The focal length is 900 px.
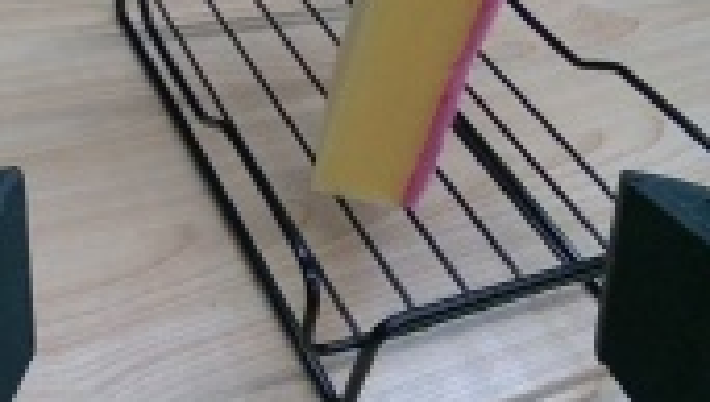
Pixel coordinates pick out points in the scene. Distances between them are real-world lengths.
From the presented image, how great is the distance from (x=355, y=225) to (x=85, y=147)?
9.4 centimetres

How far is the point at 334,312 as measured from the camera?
27.4cm

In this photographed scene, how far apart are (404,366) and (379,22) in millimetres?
102

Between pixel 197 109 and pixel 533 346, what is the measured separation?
0.130 metres

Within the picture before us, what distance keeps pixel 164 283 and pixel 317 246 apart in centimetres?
5.3

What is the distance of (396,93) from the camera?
0.763 feet

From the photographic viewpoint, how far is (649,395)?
0.311ft

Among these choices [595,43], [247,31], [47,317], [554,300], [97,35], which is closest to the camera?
[47,317]

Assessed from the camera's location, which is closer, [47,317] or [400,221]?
[47,317]

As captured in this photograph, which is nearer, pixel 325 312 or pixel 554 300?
pixel 325 312

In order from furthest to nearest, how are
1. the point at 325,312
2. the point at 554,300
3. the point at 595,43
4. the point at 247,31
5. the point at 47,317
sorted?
1. the point at 595,43
2. the point at 247,31
3. the point at 554,300
4. the point at 325,312
5. the point at 47,317

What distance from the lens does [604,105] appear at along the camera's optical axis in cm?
38.6

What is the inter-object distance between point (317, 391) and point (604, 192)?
14.8 centimetres

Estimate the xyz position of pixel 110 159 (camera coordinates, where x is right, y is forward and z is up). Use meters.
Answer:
(-0.082, 0.294, 0.014)

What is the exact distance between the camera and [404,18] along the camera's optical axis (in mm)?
219

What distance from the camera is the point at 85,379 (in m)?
0.235

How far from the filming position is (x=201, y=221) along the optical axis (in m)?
0.285

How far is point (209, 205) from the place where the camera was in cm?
29.1

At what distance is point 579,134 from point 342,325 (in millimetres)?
147

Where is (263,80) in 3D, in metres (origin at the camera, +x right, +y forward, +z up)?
(-0.036, 0.343, 0.046)

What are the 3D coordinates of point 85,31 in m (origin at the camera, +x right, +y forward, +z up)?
(-0.105, 0.338, 0.066)

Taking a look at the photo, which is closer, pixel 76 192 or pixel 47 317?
pixel 47 317

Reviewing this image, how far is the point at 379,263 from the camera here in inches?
11.48
